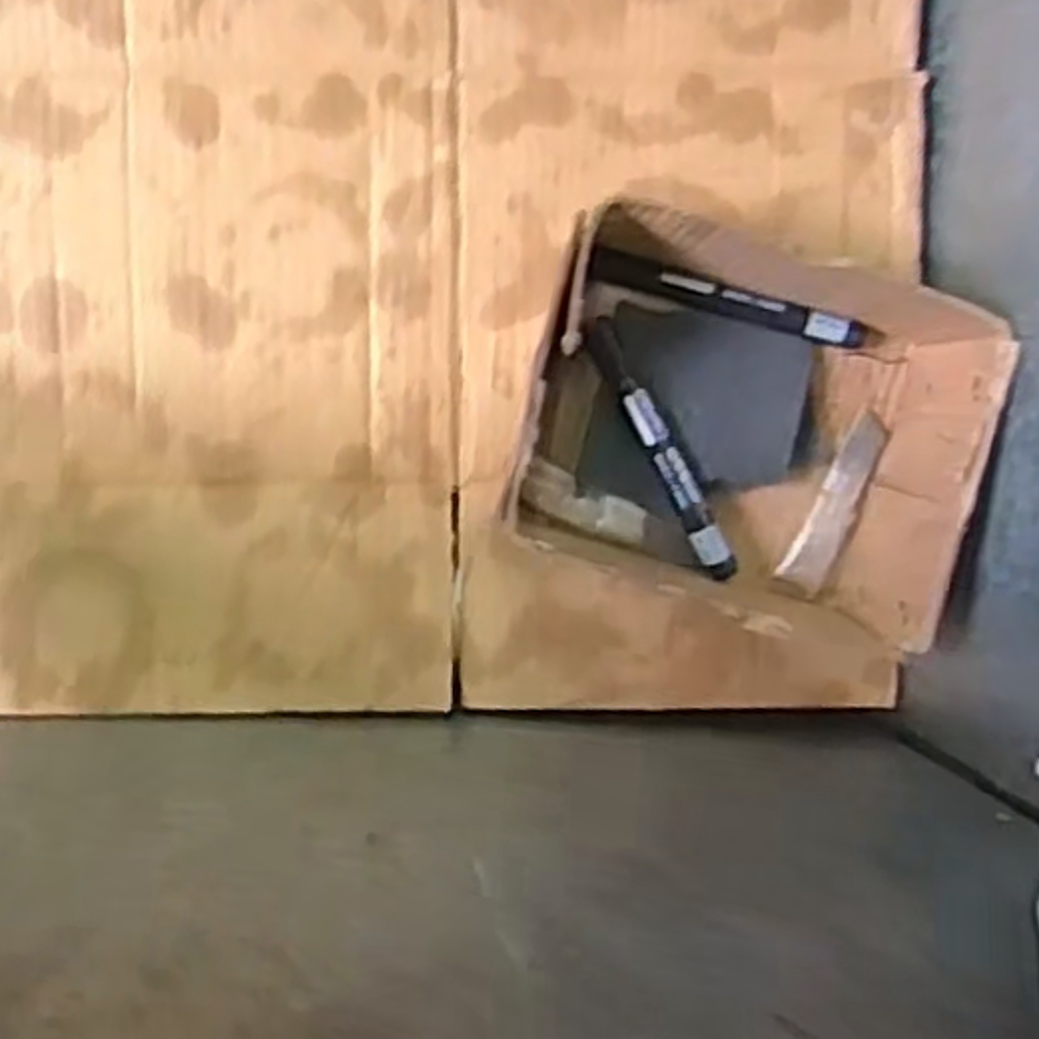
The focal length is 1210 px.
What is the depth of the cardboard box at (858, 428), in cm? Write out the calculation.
Opposite edges: (540, 366), (979, 500)
True span ~ 22.2 cm
Apparent span = sqrt((979 - 540)**2 + (500 - 366)**2) = 459 px
Depth = focal length * true span / apparent span = 1210 * 22.2 / 459 = 58.5 cm
